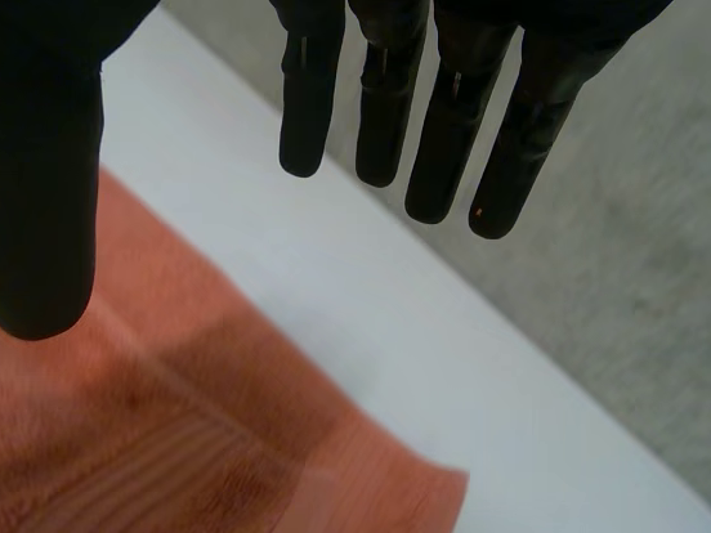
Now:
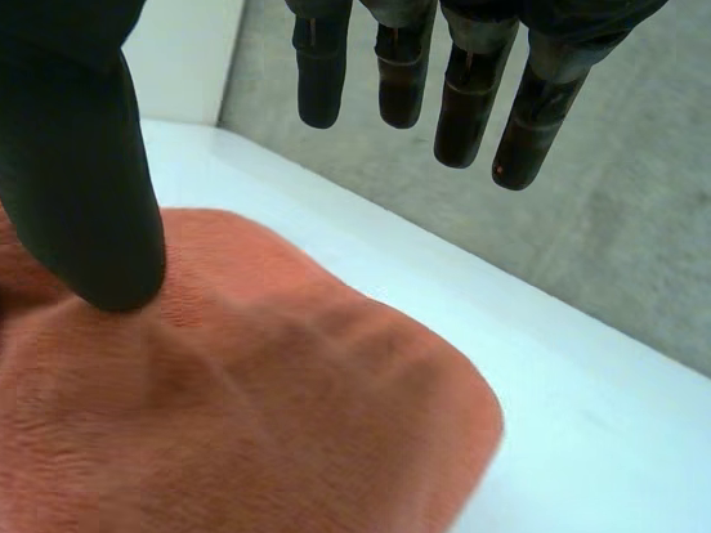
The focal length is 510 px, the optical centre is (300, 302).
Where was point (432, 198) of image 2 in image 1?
[234, 31]
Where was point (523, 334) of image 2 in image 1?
[260, 167]
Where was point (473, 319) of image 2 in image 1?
[216, 146]
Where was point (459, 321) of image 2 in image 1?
[200, 143]
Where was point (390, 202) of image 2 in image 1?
[197, 27]
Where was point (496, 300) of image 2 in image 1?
[255, 137]
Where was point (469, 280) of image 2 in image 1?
[238, 115]
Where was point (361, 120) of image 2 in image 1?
out of view
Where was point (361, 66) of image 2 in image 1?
out of view
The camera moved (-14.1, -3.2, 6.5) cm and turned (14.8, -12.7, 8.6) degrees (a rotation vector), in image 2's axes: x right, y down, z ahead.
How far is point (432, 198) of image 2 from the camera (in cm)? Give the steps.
Match in image 1: (234, 31)
Lens distortion: small
Without the rotation = (234, 31) rotated by (-14.8, 12.7, -8.6) degrees = (322, 188)
Shift in x = 322 - 432 = -110 px
Pixels from centre = 322 - 300 = 22 px
Depth = (focal length * move right - pixels from centre * move ahead) / shift = (510 * (-14.1) - 22 * 6.5) / (-110) = (-7191 - 143) / (-110) = -7334 / (-110) = 66.7 cm
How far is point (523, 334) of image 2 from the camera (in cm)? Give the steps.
Match in image 1: (260, 167)
Lens distortion: small
Without the rotation = (260, 167) rotated by (-14.8, 12.7, -8.6) degrees = (364, 300)
Shift in x = 364 - 523 = -159 px
Pixels from centre = 364 - 300 = 64 px
Depth = (focal length * move right - pixels from centre * move ahead) / shift = (510 * (-14.1) - 64 * 6.5) / (-159) = (-7191 - 416) / (-159) = -7607 / (-159) = 47.8 cm
